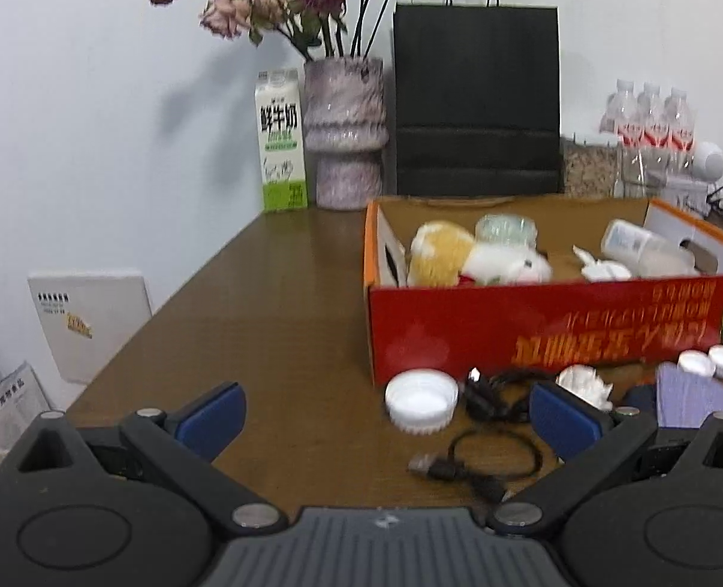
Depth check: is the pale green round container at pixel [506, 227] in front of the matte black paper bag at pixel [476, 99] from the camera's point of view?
yes

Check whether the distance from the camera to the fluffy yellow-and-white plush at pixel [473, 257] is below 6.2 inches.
no

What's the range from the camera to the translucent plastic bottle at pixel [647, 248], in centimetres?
35.2 centimetres

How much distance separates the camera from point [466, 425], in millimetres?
244 millimetres

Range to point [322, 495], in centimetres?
20.7 centimetres

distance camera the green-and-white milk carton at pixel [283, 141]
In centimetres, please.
68.2 centimetres

